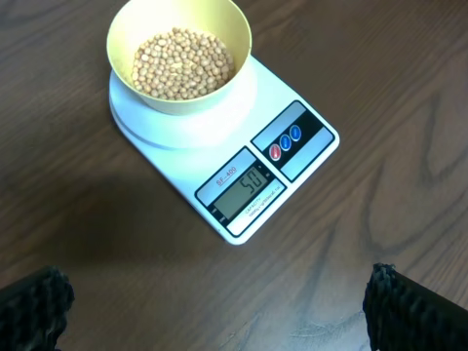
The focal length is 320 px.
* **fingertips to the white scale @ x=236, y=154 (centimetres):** 21
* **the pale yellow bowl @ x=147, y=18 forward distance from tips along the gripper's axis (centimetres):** 25
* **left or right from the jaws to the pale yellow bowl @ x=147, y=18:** left
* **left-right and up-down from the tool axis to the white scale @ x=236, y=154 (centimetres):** 1 to the right; 4 down
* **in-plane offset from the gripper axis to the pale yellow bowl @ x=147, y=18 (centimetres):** 7 to the left; 8 up
